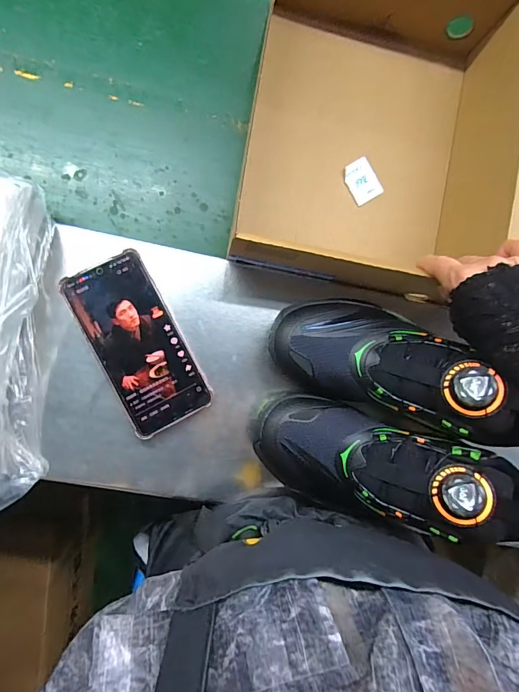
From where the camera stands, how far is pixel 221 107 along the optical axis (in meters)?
0.421

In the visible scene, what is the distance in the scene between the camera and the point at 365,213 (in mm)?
447

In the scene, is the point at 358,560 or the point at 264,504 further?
the point at 264,504

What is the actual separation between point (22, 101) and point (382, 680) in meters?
0.537

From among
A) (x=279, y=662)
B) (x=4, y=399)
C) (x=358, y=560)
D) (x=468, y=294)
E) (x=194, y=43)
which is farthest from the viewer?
(x=194, y=43)

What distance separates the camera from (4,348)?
32.9 cm

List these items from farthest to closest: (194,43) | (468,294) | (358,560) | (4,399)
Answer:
(194,43)
(4,399)
(468,294)
(358,560)

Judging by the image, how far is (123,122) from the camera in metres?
0.413

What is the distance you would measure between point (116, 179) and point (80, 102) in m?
0.086

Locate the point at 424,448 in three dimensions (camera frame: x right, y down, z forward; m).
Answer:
(0.134, 0.083, 0.322)

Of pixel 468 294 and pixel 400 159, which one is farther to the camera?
pixel 400 159

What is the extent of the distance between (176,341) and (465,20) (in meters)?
0.459

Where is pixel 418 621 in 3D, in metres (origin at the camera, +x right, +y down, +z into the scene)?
(0.076, 0.132, 0.190)

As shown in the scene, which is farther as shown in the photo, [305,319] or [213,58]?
[213,58]

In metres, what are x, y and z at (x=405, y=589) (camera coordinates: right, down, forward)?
(0.077, 0.128, 0.209)

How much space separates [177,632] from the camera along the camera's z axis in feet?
0.659

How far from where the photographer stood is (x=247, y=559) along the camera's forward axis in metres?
0.237

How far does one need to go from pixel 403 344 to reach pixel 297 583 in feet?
0.663

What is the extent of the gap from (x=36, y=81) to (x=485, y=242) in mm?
494

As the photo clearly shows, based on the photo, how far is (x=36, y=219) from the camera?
348 mm

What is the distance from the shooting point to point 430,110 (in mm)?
453

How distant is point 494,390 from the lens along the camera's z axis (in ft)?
0.934

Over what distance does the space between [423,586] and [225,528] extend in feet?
0.617
